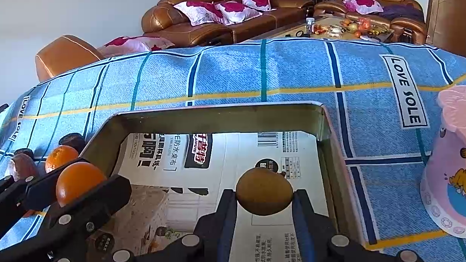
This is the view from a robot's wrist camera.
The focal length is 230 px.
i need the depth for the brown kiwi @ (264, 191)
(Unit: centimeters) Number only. 11.3
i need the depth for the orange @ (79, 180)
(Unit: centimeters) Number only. 9.5
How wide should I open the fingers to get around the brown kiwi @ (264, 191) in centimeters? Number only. 2.9
